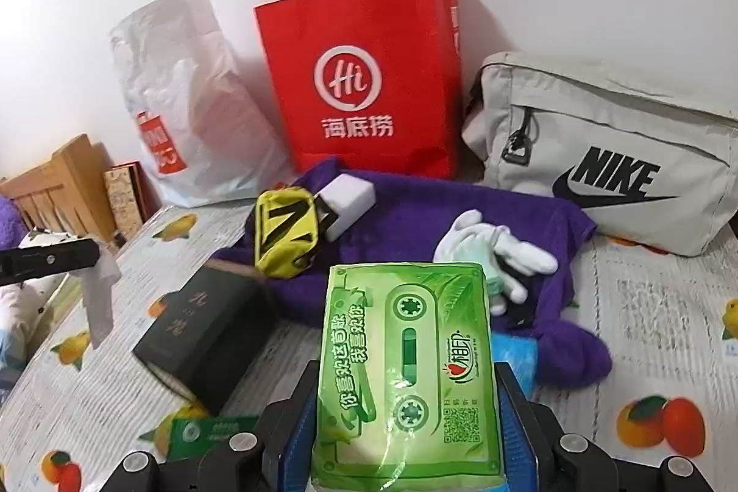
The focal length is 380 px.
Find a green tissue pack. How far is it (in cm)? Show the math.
Pixel: (406, 400)
Edges: (319, 383), (495, 383)
Apparent size = 495 − 319 = 176 px
Actual size ≈ 5.0 cm
Distance = focal length × actual size / apparent size = 380 × 5.0 / 176 = 10.8 cm
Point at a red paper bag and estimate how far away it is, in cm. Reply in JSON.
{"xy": [362, 59], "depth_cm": 37.8}
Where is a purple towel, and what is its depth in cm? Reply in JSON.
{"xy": [412, 213], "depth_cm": 44.0}
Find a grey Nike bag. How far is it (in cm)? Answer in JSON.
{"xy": [652, 161], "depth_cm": 31.8}
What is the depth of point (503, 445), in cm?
9.2
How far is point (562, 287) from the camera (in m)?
0.299
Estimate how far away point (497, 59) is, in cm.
35.8
